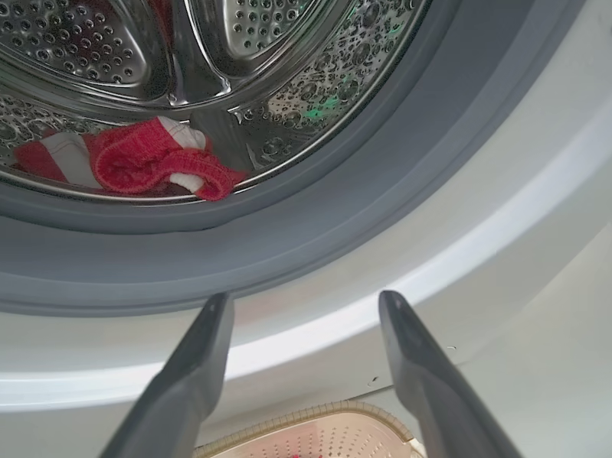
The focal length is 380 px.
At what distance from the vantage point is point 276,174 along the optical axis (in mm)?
225

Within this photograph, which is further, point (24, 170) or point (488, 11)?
point (24, 170)

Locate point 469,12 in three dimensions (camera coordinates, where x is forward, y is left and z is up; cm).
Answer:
(15.3, -6.6, 8.8)

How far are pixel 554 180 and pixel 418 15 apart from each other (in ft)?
0.39

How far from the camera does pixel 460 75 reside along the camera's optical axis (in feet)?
0.54

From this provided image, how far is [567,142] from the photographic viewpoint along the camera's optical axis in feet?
0.66

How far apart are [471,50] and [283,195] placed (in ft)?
0.38

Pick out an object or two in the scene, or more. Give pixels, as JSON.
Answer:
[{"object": "steel perforated drum", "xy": [39, 37]}]

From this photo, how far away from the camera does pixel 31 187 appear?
0.638 ft

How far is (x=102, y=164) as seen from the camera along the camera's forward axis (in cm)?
21.9

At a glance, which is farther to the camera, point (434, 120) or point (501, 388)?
point (501, 388)

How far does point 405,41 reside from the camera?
0.617ft

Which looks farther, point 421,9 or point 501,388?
point 501,388

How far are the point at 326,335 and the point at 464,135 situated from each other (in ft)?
0.52

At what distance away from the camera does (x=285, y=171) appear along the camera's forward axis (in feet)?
0.74

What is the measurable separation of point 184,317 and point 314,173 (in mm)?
112

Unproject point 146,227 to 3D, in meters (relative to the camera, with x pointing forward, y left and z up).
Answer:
(0.207, 0.090, 0.000)

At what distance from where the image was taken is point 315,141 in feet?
0.74
